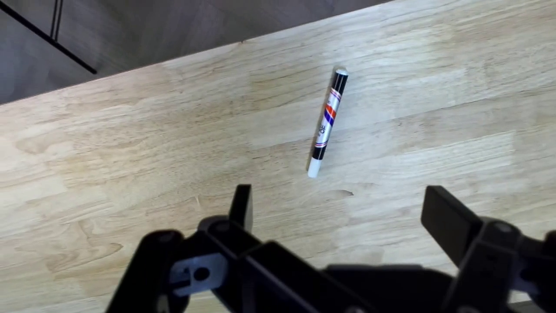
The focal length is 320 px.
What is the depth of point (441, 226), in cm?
14.2
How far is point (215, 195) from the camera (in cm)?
46.8
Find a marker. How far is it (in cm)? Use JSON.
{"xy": [340, 75], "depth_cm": 37.7}
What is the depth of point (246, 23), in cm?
101.5
